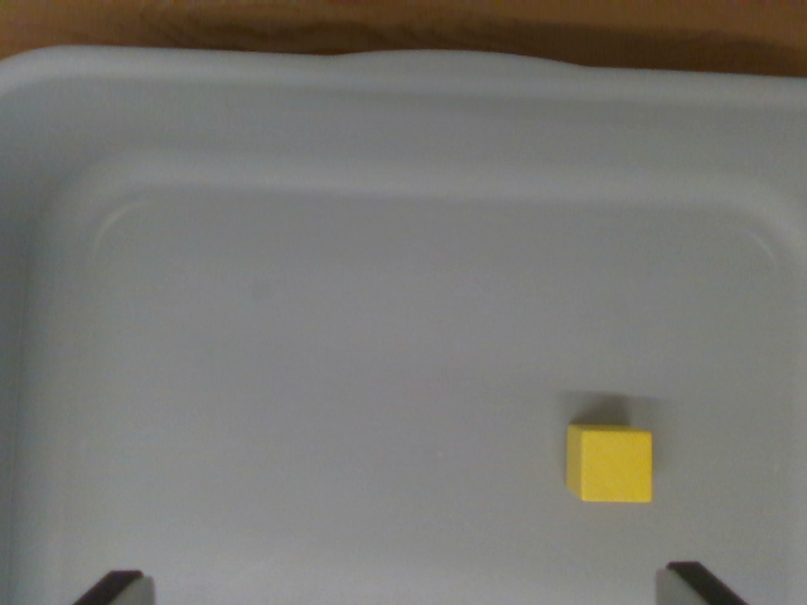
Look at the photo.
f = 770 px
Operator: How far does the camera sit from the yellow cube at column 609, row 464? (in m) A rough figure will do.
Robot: About 0.48m from the camera.
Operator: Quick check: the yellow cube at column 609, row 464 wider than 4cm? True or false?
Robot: True.
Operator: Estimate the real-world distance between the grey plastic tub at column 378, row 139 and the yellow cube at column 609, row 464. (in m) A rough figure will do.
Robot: The distance is about 0.26m.
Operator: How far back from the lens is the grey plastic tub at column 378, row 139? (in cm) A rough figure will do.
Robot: It's about 53cm away.
